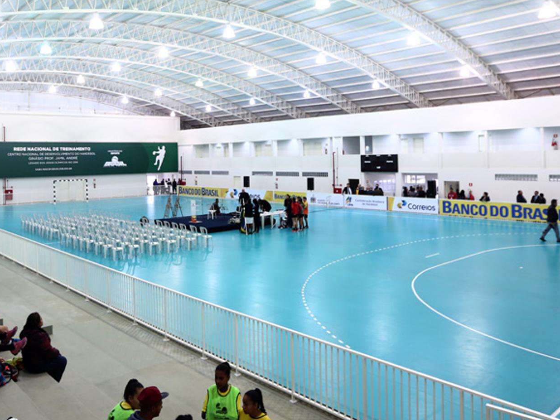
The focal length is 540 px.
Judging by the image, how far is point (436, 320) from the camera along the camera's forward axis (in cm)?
1136

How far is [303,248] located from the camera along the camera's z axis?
70.1ft

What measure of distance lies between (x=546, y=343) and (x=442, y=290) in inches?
168

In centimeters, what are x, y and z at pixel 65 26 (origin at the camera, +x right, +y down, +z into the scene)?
(-1314, -1125, 3481)

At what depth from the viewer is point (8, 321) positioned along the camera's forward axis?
36.9 ft

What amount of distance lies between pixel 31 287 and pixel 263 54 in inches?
1129

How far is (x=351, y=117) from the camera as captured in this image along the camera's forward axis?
42044 millimetres

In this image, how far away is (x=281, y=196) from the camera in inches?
1768

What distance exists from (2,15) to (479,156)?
2747 cm

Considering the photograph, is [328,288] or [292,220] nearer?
[328,288]

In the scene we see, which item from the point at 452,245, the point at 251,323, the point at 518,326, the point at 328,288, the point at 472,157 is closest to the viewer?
the point at 251,323

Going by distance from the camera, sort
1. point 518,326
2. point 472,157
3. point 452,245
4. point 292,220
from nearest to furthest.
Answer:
point 518,326
point 452,245
point 292,220
point 472,157

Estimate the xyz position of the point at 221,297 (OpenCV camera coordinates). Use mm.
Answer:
(-1486, 2278, 13938)

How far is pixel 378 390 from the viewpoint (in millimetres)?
5986

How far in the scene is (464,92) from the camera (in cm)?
3889

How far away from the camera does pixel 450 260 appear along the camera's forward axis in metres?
17.9

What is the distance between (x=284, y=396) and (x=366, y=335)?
3.43 meters

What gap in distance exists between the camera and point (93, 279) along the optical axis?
1336cm

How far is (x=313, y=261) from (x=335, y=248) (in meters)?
2.64

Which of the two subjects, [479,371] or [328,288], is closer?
[479,371]

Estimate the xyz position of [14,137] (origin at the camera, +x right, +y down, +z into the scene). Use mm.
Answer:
(-23673, -6473, 50542)

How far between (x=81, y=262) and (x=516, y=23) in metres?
24.9

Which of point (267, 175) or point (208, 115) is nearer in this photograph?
point (267, 175)
